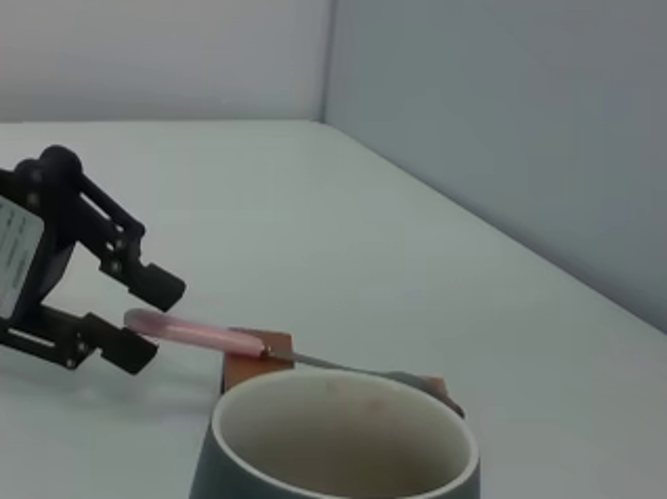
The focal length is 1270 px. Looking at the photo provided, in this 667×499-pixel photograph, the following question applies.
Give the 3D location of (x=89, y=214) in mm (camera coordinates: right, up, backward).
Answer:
(-101, 14, -525)

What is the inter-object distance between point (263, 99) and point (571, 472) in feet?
1.796

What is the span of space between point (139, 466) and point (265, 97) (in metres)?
0.561

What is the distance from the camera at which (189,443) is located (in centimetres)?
52.3

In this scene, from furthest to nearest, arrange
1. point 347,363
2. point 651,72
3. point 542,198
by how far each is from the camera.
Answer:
1. point 542,198
2. point 651,72
3. point 347,363

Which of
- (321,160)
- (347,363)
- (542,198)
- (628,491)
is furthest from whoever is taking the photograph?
(321,160)

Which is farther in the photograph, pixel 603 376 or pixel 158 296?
pixel 603 376

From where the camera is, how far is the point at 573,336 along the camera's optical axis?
0.685 metres

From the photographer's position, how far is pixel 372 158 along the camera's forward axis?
3.140 ft

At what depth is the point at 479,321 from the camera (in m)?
0.687

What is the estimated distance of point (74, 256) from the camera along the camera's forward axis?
2.285ft

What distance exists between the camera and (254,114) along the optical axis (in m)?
1.023

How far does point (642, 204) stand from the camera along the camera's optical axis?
72.4 centimetres

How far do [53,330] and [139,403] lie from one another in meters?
0.050

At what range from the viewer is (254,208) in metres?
0.813

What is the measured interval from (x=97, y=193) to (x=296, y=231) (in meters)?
0.257

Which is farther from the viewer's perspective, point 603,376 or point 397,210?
point 397,210

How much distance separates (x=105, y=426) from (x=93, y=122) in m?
0.455

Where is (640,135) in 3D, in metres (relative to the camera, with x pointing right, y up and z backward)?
(0.172, 0.063, -0.722)

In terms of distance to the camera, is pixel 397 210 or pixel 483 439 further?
pixel 397 210

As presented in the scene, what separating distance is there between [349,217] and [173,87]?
0.239 metres

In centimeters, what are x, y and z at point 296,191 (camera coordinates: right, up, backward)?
(-2.5, 3.9, -85.7)

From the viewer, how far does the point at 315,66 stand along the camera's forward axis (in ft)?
3.369
